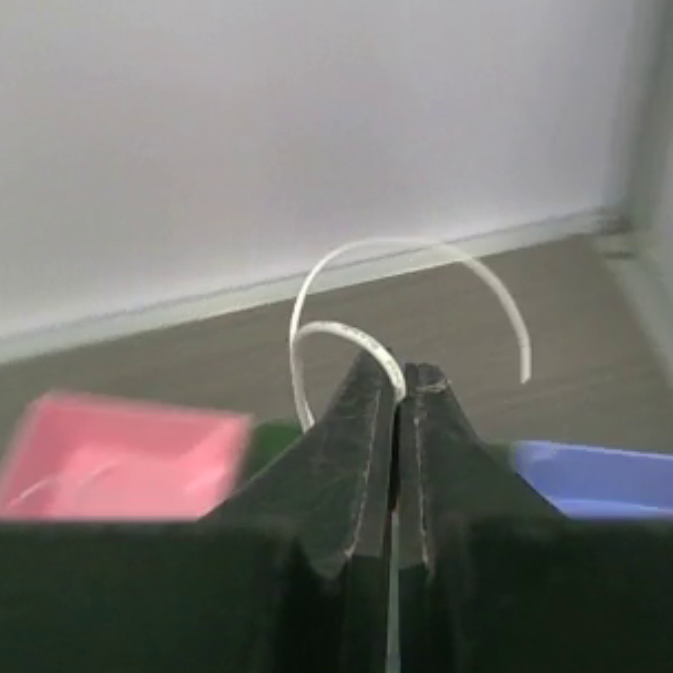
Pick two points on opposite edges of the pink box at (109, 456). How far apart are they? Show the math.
Physical size ≈ 15.6 cm
Endpoints: (7, 456), (242, 456)
Size in the image = 242 - 7 = 235 px
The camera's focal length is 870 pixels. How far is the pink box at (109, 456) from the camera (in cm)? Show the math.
Depth = focal length * physical size / size in the image = 870 * 15.6 / 235 = 57.8 cm
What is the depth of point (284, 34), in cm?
58.6
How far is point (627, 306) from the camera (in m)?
0.711
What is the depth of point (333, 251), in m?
0.756
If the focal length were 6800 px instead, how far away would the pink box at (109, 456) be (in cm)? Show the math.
Depth = focal length * physical size / size in the image = 6800 * 15.6 / 235 = 451.4 cm
